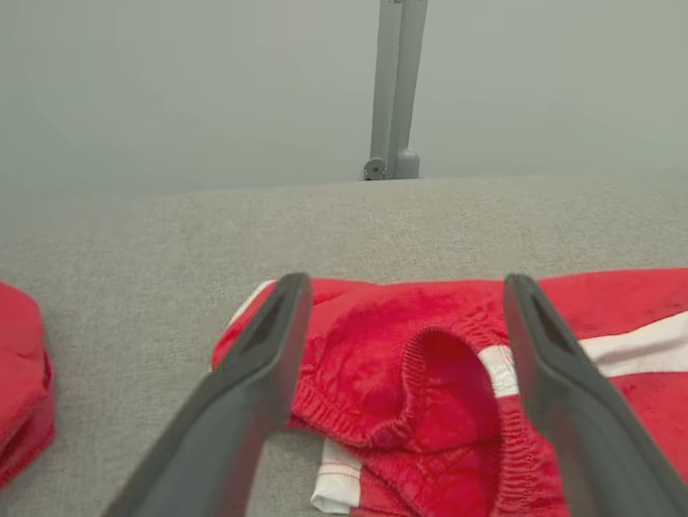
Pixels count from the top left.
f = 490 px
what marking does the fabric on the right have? it has a white stripe running across the red cloth.
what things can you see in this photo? there's some red and white clothing, another piece of red fabric at the left edge, a grey surface, a metal post, a pale wall and two gripper fingers.
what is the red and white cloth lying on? a grey, fabric-like surface
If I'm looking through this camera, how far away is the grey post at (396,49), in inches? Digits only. 26.7
